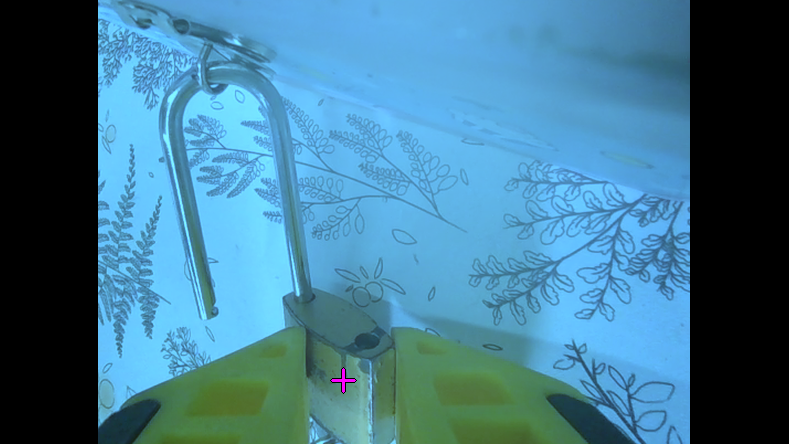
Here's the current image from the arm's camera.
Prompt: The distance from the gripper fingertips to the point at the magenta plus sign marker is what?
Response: Estimated at 9mm.

